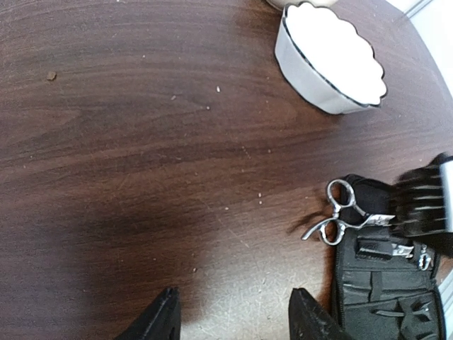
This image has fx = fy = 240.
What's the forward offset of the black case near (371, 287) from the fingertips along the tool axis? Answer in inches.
2.5 inches.
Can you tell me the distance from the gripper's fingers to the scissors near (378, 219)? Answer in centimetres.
18.3 centimetres from the fingertips.
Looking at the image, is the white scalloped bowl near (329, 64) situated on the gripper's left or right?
Right.
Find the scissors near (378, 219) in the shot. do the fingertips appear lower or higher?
The fingertips are lower in the shot.
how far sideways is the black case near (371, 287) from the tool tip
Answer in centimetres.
My estimate is 13.2 centimetres to the right.
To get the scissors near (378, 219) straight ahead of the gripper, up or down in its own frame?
In the gripper frame, pointing straight at the scissors near (378, 219) requires the gripper to move down.
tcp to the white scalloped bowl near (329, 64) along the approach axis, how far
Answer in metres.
Looks like 0.152 metres.
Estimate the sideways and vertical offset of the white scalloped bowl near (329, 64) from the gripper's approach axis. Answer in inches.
Shift 3.4 inches to the right and 4.0 inches up.
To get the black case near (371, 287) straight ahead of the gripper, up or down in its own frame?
To aim directly at the black case near (371, 287), the end effector must shift, in its own frame, down.
